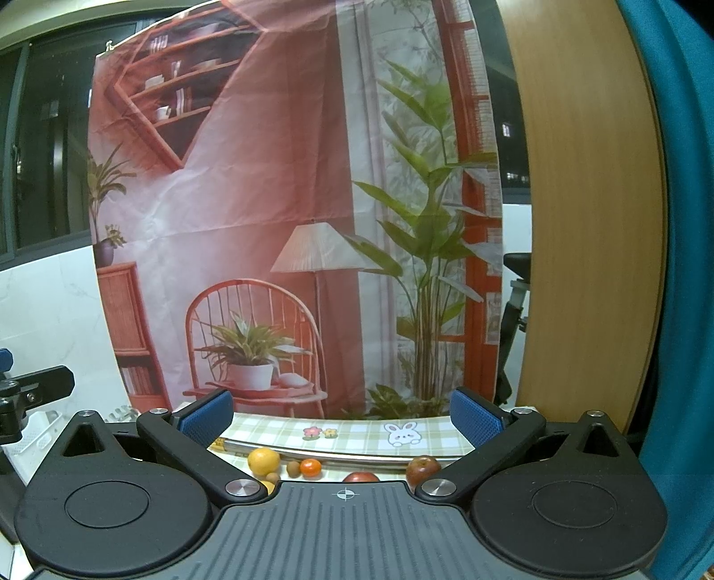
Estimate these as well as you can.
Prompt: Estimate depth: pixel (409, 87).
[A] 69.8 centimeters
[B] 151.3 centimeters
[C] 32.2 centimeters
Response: A

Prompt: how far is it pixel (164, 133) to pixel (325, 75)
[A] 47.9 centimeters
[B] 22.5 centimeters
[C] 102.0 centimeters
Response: A

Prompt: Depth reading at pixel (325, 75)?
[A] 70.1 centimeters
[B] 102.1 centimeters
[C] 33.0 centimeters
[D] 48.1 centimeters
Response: A

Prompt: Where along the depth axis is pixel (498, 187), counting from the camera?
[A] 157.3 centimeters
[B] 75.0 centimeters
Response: B

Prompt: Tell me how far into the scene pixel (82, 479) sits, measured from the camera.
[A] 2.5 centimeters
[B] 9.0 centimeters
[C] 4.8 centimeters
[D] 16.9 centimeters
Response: C

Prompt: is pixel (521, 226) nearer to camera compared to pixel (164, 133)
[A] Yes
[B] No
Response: B

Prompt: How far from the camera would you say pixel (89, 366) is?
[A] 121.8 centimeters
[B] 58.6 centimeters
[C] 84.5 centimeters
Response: A

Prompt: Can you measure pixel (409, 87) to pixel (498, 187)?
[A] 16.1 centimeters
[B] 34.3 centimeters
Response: B

